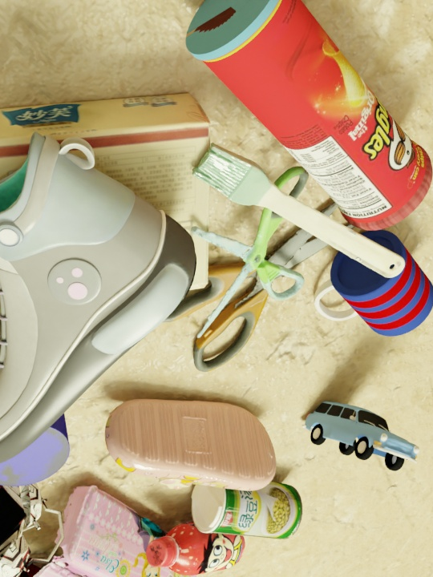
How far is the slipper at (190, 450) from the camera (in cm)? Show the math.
Opposite edges: (105, 428), (274, 452)
Actual span across the line of sight ≈ 17.8 cm
Apparent span = √((274 − 105)² + (452 − 428)²) = 171 px
Focal length ≈ 740 px
Distance from the camera = focal length × actual span / apparent span = 740 × 17.8 / 171 = 77.0 cm
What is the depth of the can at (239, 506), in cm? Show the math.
Opposite edges: (191, 510), (302, 510)
Actual span across the line of sight ≈ 13.1 cm
Apparent span = 302 − 191 = 111 px
Distance from the camera = focal length × actual span / apparent span = 740 × 13.1 / 111 = 87.3 cm
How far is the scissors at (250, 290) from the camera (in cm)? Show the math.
Opposite edges: (329, 202), (195, 367)
Actual span across the line of sight ≈ 20.2 cm
Apparent span = √((329 − 195)² + (367 − 202)²) = 213 px
Distance from the camera = focal length × actual span / apparent span = 740 × 20.2 / 213 = 70.2 cm
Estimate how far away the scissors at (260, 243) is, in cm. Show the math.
Opposite edges: (301, 167), (197, 336)
Actual span across the line of sight ≈ 17.0 cm
Apparent span = √((301 − 197)² + (336 − 167)²) = 198 px
Distance from the camera = focal length × actual span / apparent span = 740 × 17.0 / 198 = 63.5 cm
